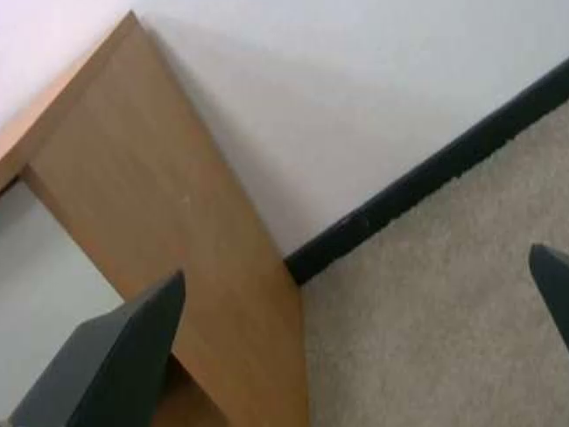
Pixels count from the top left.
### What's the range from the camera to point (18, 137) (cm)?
34.9 cm, roughly.

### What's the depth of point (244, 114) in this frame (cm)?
Estimated at 67.3 cm.

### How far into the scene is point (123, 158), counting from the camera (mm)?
Estimated at 450 mm.

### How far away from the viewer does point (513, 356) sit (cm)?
Around 49.9 cm.

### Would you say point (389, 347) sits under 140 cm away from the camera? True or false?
True

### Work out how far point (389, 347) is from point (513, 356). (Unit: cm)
It comes to 17.3 cm.

